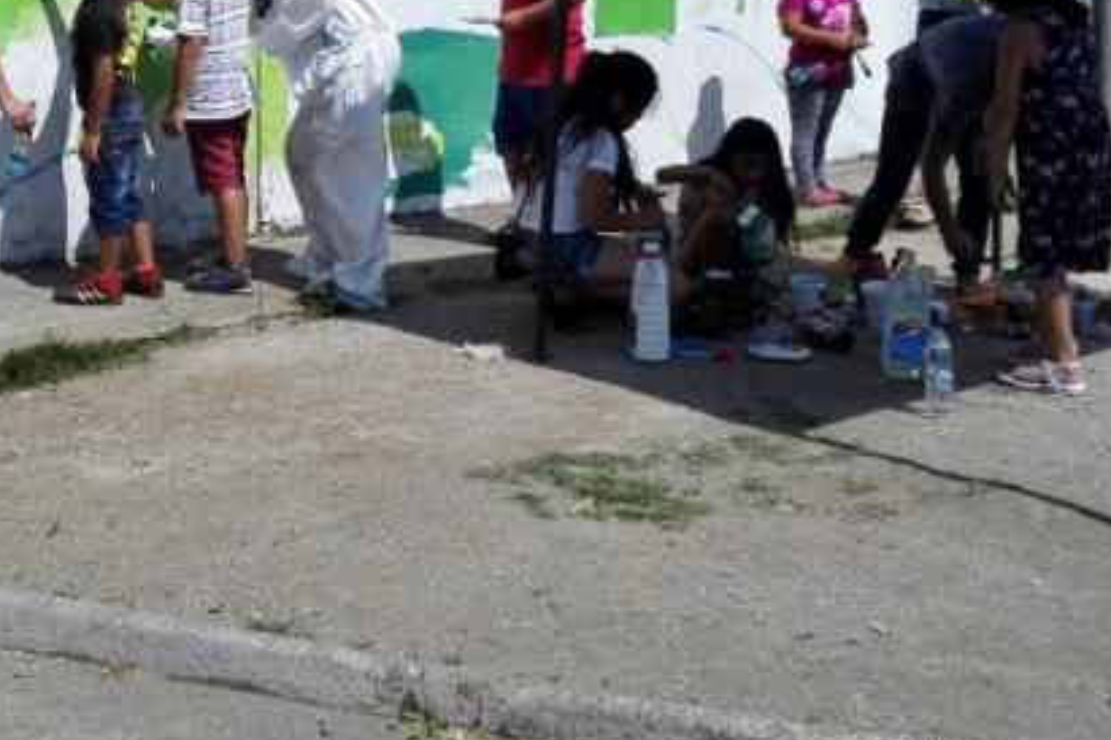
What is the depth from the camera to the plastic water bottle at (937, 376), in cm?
626.6
